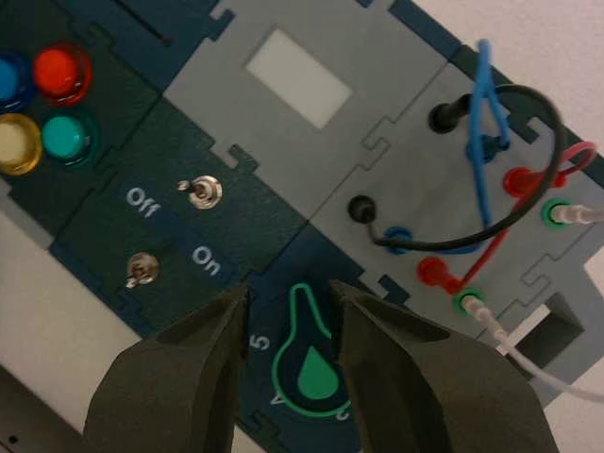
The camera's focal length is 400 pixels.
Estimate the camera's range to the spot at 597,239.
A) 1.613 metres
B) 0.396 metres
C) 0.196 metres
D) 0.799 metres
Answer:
C)
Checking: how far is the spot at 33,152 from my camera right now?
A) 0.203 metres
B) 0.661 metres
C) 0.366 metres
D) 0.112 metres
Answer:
A)
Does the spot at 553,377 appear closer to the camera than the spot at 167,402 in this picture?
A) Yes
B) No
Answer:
B)
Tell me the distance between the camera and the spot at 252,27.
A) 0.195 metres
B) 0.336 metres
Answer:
A)
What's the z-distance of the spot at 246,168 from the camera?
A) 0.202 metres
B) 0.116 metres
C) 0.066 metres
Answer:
A)
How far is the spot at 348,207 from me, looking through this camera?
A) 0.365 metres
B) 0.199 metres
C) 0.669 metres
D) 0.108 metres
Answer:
B)
